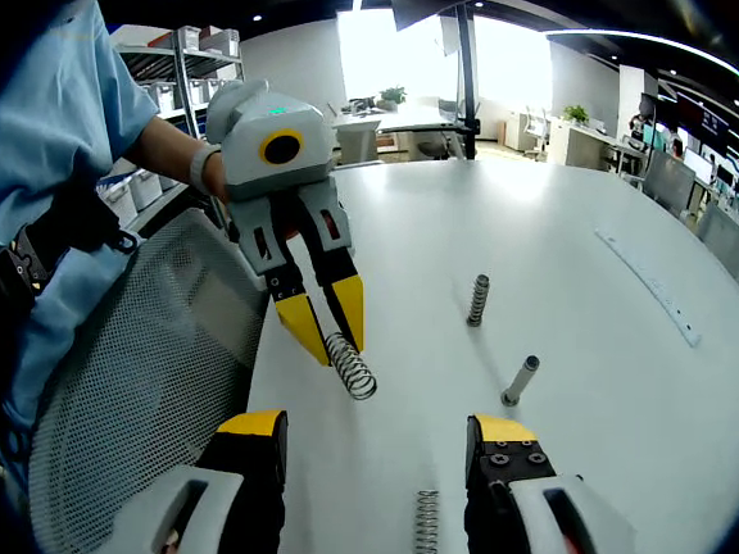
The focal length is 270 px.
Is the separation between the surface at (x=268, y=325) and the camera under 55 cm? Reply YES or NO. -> YES
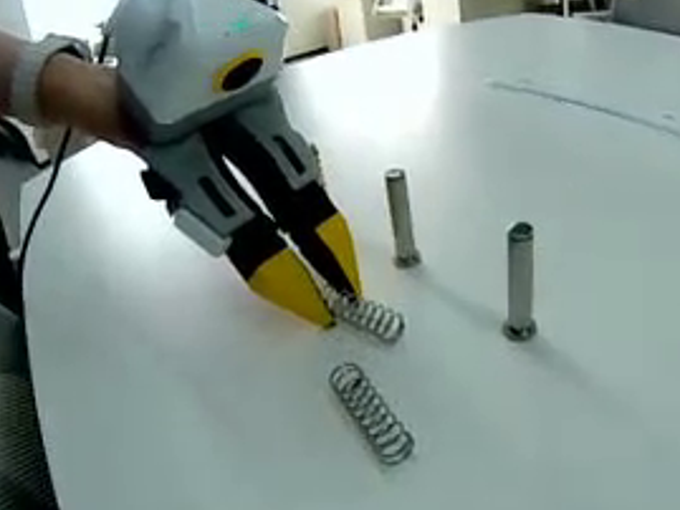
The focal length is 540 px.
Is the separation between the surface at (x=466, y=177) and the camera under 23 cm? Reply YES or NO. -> NO
